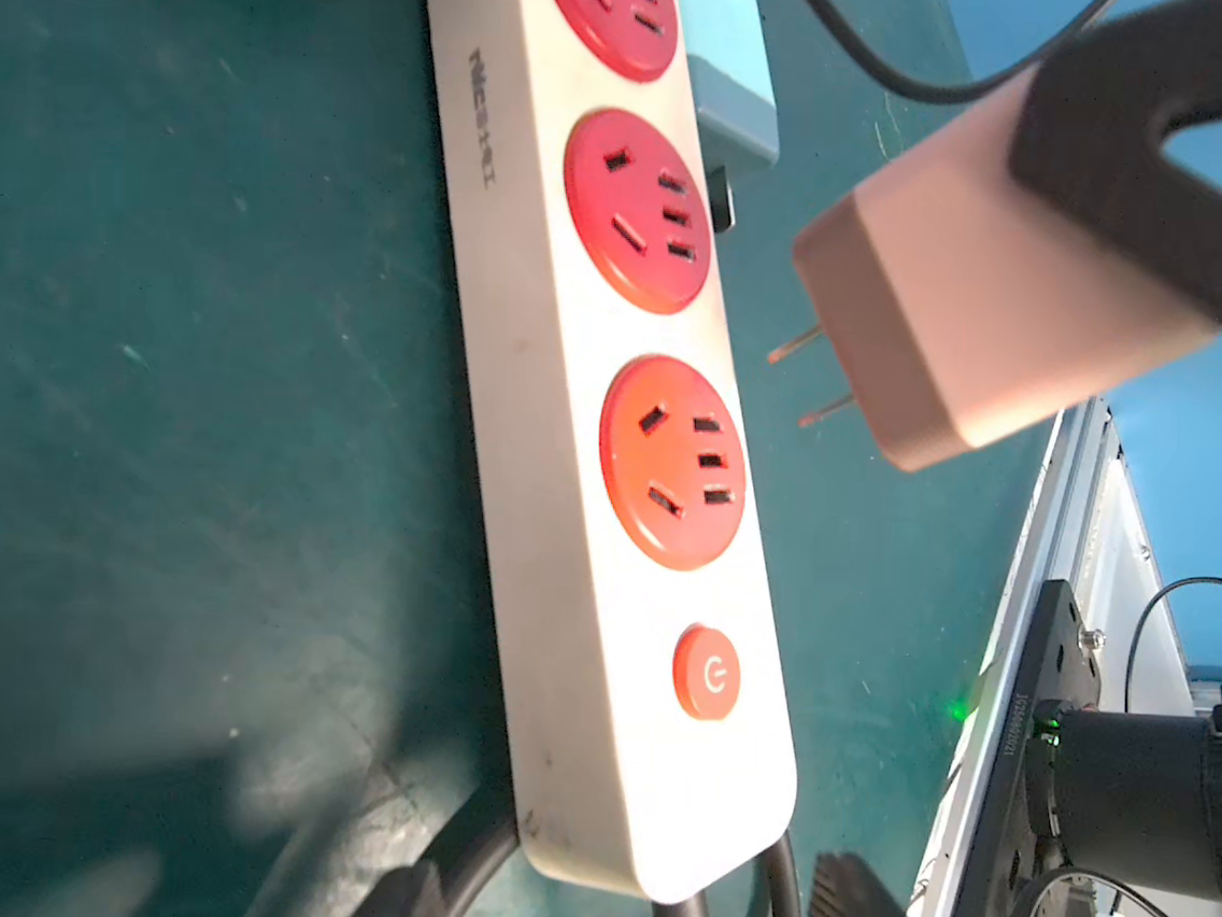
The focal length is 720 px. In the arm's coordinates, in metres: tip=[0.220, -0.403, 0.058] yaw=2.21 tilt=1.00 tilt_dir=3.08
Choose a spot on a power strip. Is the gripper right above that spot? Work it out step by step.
Power strip: pixel (631, 590)
Where the gripper would land: (450, 800)
Gap right in the image: about 0.012 m
Gap up in the image: about 0.032 m
Image right, in the arm's axes = (cos(yaw), sin(yaw)) = (cos(2.21), sin(2.21)) = (-0.597, 0.803)
Image up, in the arm's axes = (-sin(yaw), cos(yaw)) = (-0.803, -0.597)
Move = gap right * image right + gap up * image up = 0.012 * (-0.597, 0.803) + 0.032 * (-0.803, -0.597) = (-0.033, -0.009) m
Goal = tip + move = (0.220, -0.403) + (-0.033, -0.009) = (0.187, -0.412) m
Distance to move = sqrt((-0.033)^2 + (-0.009)^2) = 0.034 m
Lined up (within 0.02 m)? 0.034 >= 0.02, so no
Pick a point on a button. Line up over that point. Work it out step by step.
Button: pixel (702, 662)
Where the gripper would land: (450, 800)
Gap right in the image: about 0.025 m
Gap up in the image: about 0.022 m
Image right, in the arm's axes = (cos(yaw), sin(yaw)) = (cos(2.21), sin(2.21)) = (-0.597, 0.803)
Image up, in the arm's axes = (-sin(yaw), cos(yaw)) = (-0.803, -0.597)
Move = gap right * image right + gap up * image up = 0.025 * (-0.597, 0.803) + 0.022 * (-0.803, -0.597) = (-0.033, 0.007) m
Goal = tip + move = (0.220, -0.403) + (-0.033, 0.007) = (0.187, -0.396) m
Distance to move = sqrt((-0.033)^2 + 0.007^2) = 0.034 m
Lined up to begin with (within 0.02 m)? 0.034 >= 0.02, so no
